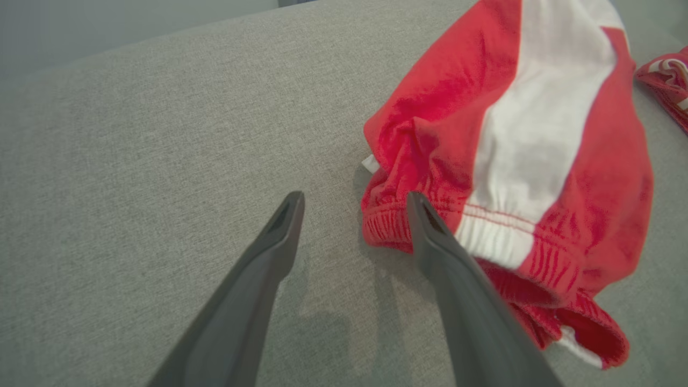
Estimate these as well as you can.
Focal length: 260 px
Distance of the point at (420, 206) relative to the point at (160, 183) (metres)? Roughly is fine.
Around 0.17 meters, point to point.
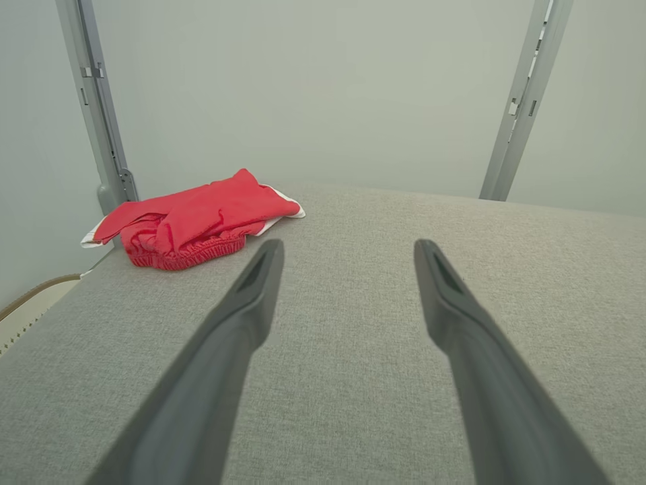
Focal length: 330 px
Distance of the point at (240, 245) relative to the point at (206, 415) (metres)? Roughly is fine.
Around 0.32 meters, point to point.
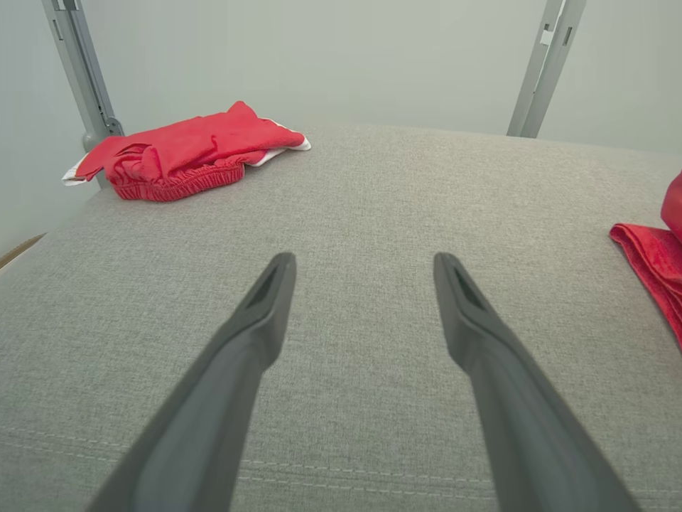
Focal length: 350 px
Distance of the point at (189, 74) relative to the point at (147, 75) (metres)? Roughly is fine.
Around 0.10 meters, point to point.
